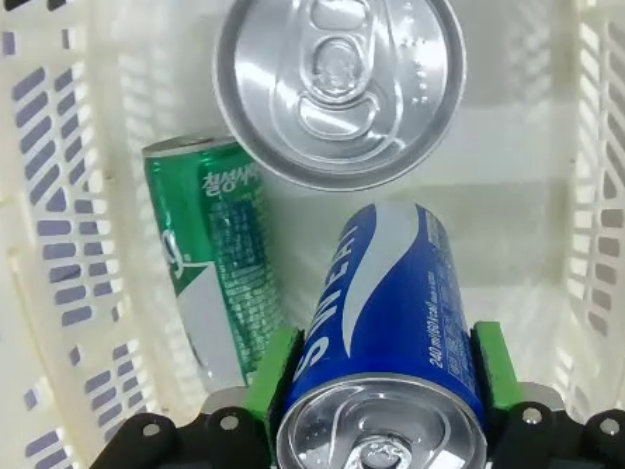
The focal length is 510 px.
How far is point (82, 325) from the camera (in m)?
0.221
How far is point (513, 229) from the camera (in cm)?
23.8
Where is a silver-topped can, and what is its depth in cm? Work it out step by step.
Position in the image: (340, 63)
Opposite edges: (231, 11), (449, 120)
Size in pixels = sqrt((449 - 231)**2 + (120 - 11)**2) = 244 px
Physical size ~ 5.1 cm
Distance from the camera = focal length * physical size / size in pixels = 510 * 5.1 / 244 = 10.7 cm
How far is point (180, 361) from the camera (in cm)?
29.2
